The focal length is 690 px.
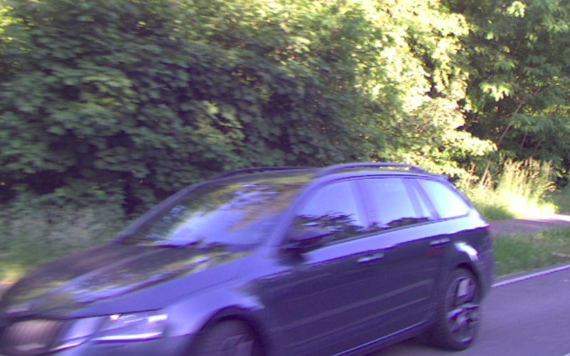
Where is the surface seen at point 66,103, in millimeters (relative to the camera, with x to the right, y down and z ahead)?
(-3302, -1079, 10004)

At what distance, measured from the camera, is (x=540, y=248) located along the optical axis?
38.8 ft

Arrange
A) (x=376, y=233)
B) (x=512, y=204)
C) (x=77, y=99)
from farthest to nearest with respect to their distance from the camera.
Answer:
1. (x=512, y=204)
2. (x=77, y=99)
3. (x=376, y=233)

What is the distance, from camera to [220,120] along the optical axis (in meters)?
13.5

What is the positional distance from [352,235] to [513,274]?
5.16m

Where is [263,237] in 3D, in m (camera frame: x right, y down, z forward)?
(-0.20, 0.47, 5.76)

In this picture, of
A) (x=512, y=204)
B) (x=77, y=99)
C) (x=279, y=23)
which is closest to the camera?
(x=77, y=99)

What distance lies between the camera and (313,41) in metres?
13.4

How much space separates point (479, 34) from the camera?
905 inches

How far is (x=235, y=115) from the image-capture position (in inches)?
494

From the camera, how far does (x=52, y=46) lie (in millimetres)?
9685

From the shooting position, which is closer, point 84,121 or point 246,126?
point 84,121

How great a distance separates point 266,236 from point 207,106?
796 centimetres

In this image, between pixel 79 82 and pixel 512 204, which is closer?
pixel 79 82

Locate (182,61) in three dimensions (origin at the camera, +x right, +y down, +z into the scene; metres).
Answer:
(-1.68, -1.84, 11.07)

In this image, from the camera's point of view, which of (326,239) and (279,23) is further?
(279,23)

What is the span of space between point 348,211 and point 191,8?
7684mm

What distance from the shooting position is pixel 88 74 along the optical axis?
992 cm

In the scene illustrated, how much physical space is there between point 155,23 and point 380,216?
23.8 ft

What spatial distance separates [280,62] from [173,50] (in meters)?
2.57

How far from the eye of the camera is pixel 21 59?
30.4ft

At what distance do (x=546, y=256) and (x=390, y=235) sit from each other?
23.2ft

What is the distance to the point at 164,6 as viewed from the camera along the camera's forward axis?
10825mm
